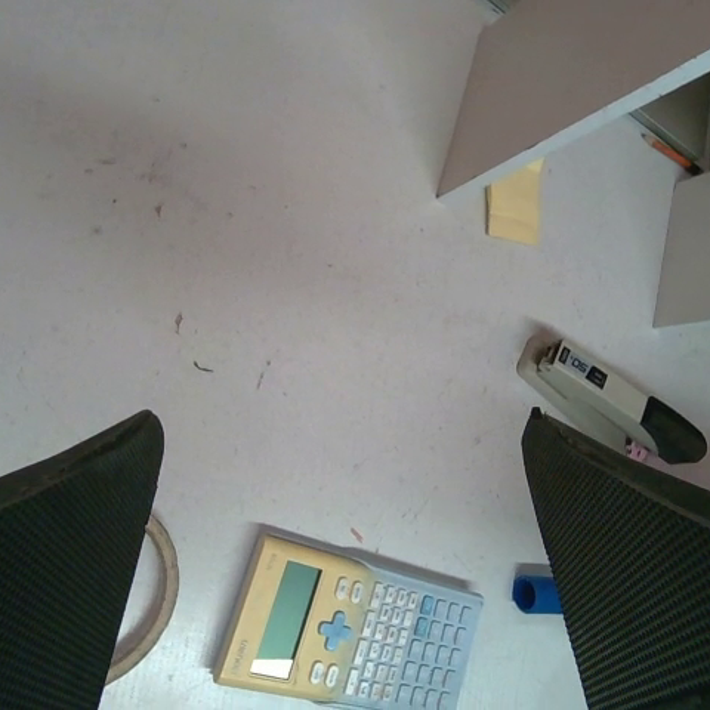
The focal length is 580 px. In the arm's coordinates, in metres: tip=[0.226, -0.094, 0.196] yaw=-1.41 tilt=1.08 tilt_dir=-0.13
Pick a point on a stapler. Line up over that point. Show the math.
Stapler: at (619, 414)
Where the gripper would land: (179, 426)
Gap right in the image ≈ 0.300 m
Gap up in the image ≈ 0.007 m
Image right, in the arm's axes = (cos(yaw), sin(yaw)) = (cos(-1.41), sin(-1.41)) = (0.160, -0.987)
Image up, in the arm's axes = (-sin(yaw), cos(yaw)) = (0.987, 0.160)
Move = gap right · image right + gap up · image up = 0.300 · (0.160, -0.987) + 0.007 · (0.987, 0.160) = (0.055, -0.295) m
Goal = tip + move = (0.226, -0.094) + (0.055, -0.295) = (0.281, -0.389) m
Distance to move = √(0.055² + (-0.295)²) = 0.300 m
Lined up to begin with (within 0.02 m)? 0.300 ≥ 0.02, so no
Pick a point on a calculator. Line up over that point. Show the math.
Calculator: at (336, 629)
Where the gripper would land: (179, 426)
Gap right in the image ≈ 0.088 m
Gap up in the image ≈ -0.115 m
Image right, in the arm's axes = (cos(yaw), sin(yaw)) = (cos(-1.41), sin(-1.41)) = (0.160, -0.987)
Image up, in the arm's axes = (-sin(yaw), cos(yaw)) = (0.987, 0.160)
Move = gap right · image right + gap up · image up = 0.088 · (0.160, -0.987) + (-0.115) · (0.987, 0.160) = (-0.099, -0.105) m
Goal = tip + move = (0.226, -0.094) + (-0.099, -0.105) = (0.127, -0.199) m
Distance to move = √((-0.099)² + (-0.105)²) = 0.144 m
Lined up to begin with (within 0.02 m)? 0.144 ≥ 0.02, so no
